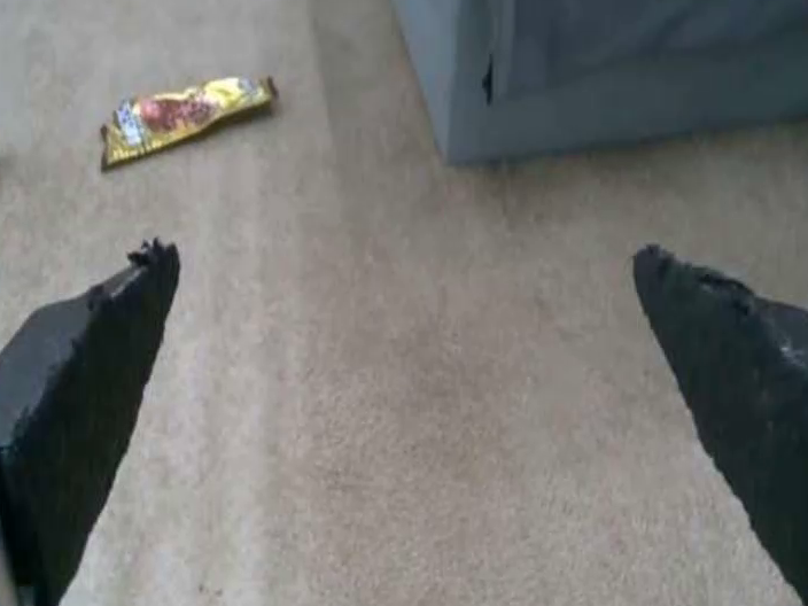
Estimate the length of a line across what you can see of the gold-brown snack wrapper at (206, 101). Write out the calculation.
Real size: about 19.8 cm
Edge pixels: (103, 139), (271, 78)
Size in pixels = sqrt((271 - 103)^2 + (139 - 78)^2) = 179 px
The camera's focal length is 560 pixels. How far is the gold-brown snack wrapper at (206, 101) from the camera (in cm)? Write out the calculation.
Depth = focal length * real size / size in pixels = 560 * 19.8 / 179 = 61.9 cm
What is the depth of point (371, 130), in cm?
64.4
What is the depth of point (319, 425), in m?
0.442
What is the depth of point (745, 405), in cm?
9.2
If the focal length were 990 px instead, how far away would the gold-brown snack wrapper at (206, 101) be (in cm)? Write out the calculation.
Depth = focal length * real size / size in pixels = 990 * 19.8 / 179 = 109.5 cm
